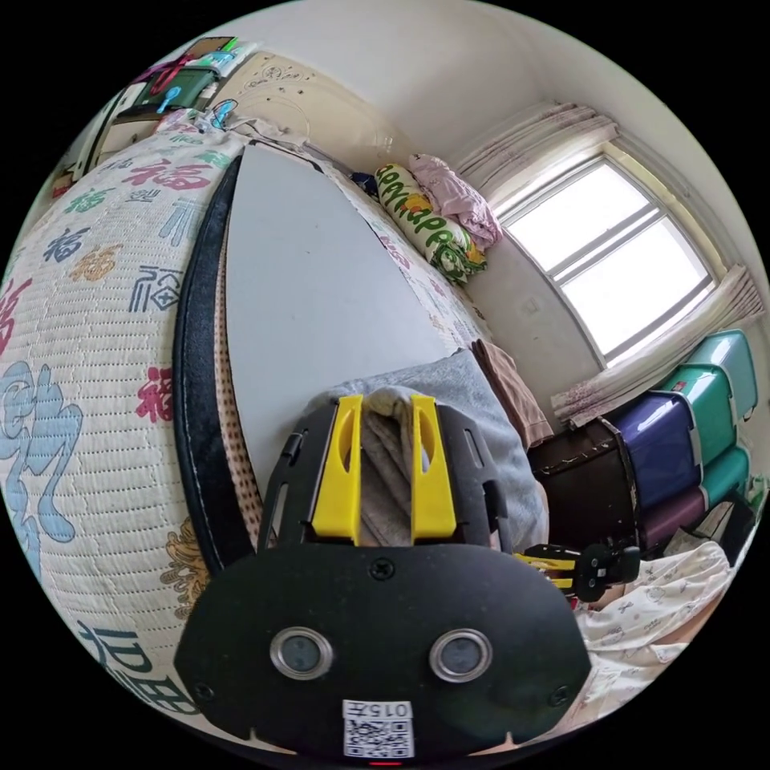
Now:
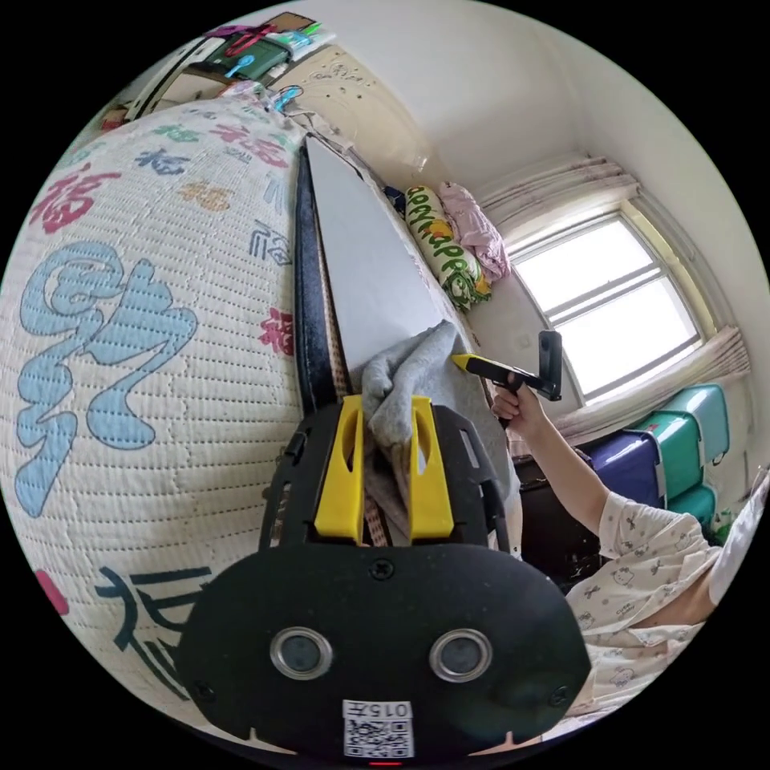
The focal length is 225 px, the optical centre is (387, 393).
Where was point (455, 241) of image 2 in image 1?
[435, 212]
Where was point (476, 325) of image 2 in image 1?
[476, 297]
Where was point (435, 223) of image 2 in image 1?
[411, 198]
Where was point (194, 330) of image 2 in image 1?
[80, 424]
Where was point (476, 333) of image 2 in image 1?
[477, 306]
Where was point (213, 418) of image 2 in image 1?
[105, 510]
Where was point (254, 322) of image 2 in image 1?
[132, 393]
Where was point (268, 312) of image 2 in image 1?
[146, 374]
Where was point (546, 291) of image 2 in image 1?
[545, 249]
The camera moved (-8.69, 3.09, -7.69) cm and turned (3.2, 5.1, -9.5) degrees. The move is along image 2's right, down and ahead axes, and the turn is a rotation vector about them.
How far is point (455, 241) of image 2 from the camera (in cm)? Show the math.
Same point in image 1: (435, 212)
Lens distortion: too large to triangulate
Depth ≈ 118.9 cm
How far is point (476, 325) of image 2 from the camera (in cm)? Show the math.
Same point in image 1: (476, 297)
Lens distortion: too large to triangulate
Depth ≈ 164.5 cm
